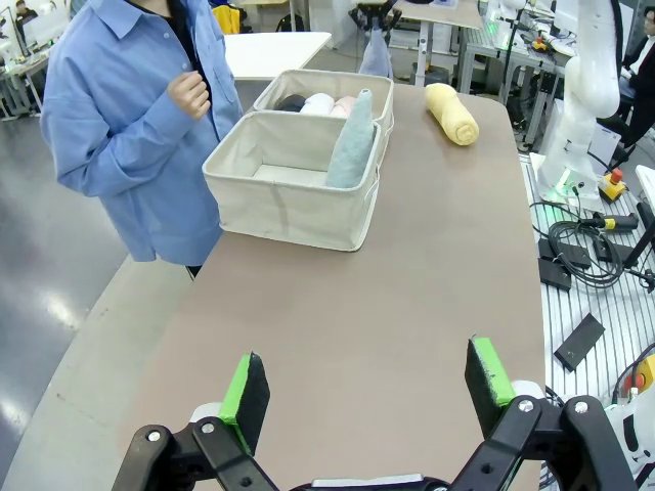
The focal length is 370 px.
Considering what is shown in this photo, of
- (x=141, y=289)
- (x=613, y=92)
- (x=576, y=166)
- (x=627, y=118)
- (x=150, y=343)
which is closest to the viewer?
(x=613, y=92)

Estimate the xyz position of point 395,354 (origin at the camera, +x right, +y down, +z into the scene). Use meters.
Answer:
(0.102, 0.153, 0.522)

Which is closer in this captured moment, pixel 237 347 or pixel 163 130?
pixel 237 347

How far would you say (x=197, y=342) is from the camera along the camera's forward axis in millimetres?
540

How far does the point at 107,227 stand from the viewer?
2005 millimetres

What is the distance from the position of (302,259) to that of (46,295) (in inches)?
74.02

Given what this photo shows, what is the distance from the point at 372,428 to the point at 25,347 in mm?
1960

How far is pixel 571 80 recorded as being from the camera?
29.35 inches

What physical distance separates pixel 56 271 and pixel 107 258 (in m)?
0.383

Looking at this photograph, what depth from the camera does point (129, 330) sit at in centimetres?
152.9

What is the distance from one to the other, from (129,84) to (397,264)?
1.928ft

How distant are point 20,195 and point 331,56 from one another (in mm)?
3192

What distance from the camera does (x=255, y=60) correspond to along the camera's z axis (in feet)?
4.389

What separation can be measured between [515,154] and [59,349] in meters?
2.038

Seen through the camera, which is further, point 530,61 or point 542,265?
point 530,61

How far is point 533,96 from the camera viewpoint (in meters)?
2.424

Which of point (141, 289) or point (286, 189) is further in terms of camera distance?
point (141, 289)

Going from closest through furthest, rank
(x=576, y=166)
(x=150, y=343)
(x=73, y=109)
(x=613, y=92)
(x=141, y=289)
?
(x=73, y=109)
(x=613, y=92)
(x=576, y=166)
(x=150, y=343)
(x=141, y=289)

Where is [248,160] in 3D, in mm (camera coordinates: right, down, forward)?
(-165, -192, 765)

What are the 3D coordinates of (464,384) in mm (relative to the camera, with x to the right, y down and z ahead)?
(199, 193, 484)

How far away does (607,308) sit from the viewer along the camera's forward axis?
27.51 inches

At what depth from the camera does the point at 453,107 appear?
84.0 cm

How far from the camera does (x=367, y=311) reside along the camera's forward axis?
57.1 cm
